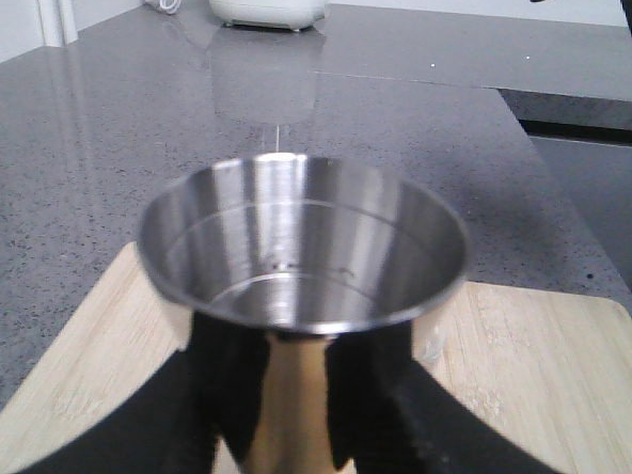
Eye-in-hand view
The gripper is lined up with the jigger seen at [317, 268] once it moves 0.2 inches to the right and 1.0 inches up.
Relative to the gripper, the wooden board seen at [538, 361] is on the right.
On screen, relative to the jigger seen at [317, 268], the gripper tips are lower.
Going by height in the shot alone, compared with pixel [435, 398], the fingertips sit higher.
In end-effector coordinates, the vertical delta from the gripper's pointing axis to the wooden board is 3.4 inches down.
